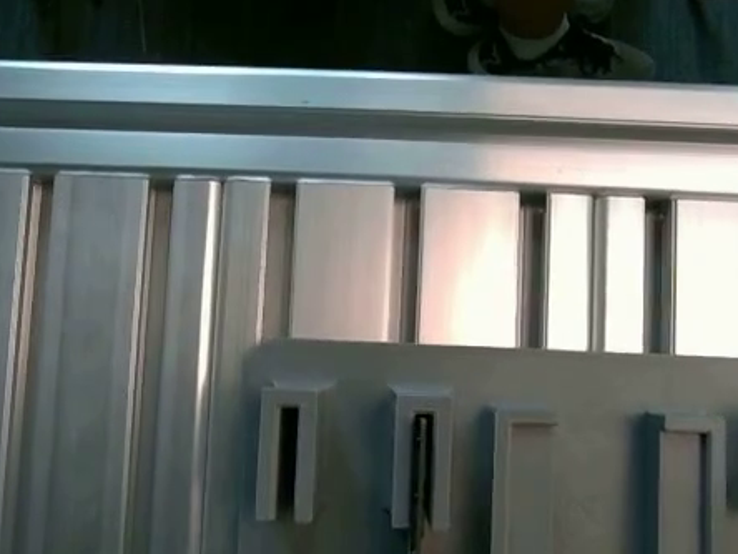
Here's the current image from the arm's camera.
Operator: Give me the depth of the grey plastic fixture plate @ 577,385.
Robot: About 19.8 cm
Operator: Is the gap between the camera and the point at 574,153 smaller than 50 cm? Answer yes or no.
Robot: Yes
Operator: i need the depth for the point at 406,20
Robot: About 104.4 cm
Operator: distance the grey plastic fixture plate @ 577,385 and the point at 45,418
Robot: About 16.5 cm
Operator: the depth at the point at 173,524?
Robot: About 19.6 cm
Operator: how far is the point at 406,20 from the point at 19,378 in real life
Robot: About 95.7 cm
